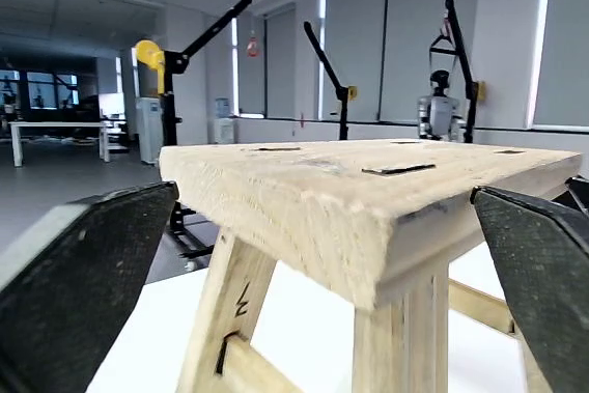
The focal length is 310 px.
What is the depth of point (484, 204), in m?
0.087
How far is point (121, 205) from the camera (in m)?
0.073
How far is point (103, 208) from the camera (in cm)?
6.7
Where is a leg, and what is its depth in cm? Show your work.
Pixel: (241, 271)
Edges: (197, 311), (253, 327)
Size in the image = √((253 − 197)² + (327 − 311)²) = 58 px
Physical size ≈ 2.8 cm
Distance = focal length × physical size ÷ size in the image = 310 × 2.8 ÷ 58 = 15.0 cm
